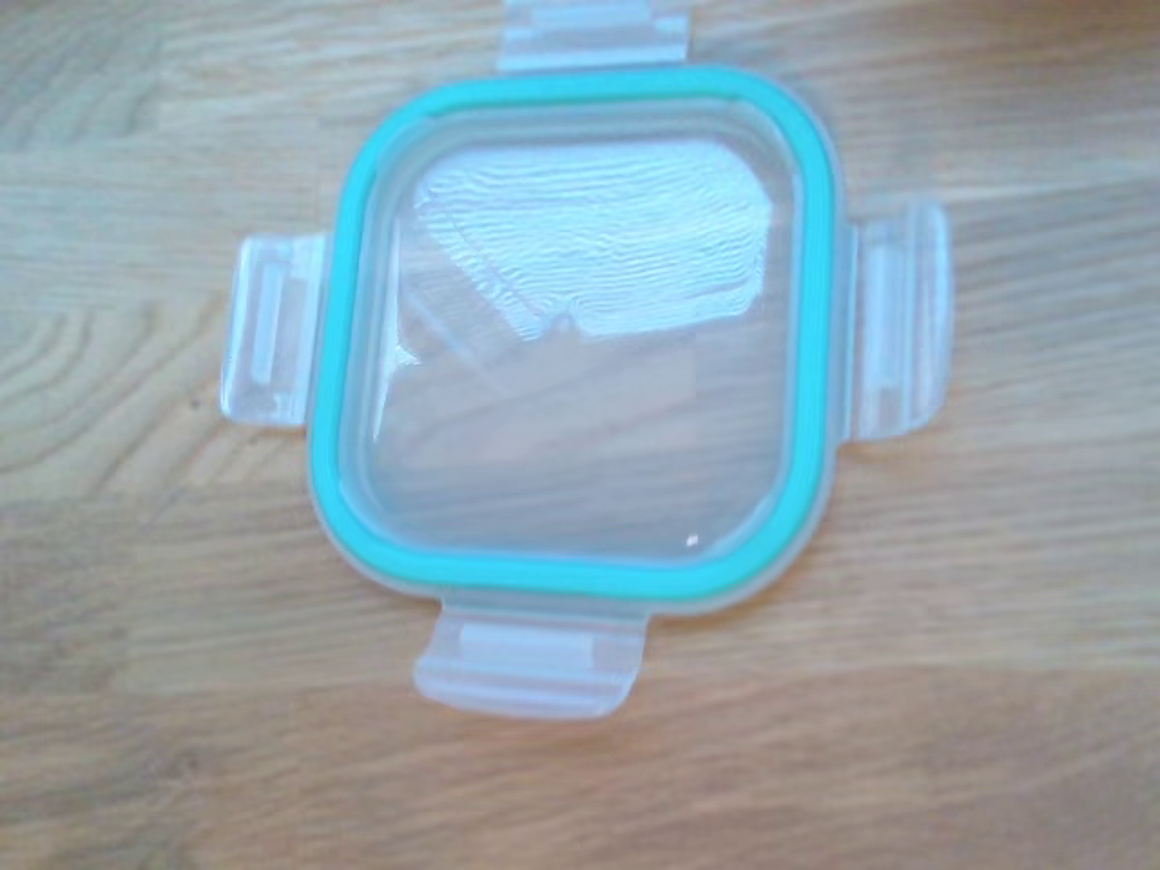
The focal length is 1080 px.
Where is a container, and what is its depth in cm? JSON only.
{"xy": [589, 334], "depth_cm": 26.5}
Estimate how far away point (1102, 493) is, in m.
0.230
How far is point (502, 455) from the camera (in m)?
0.265
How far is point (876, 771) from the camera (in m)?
0.230
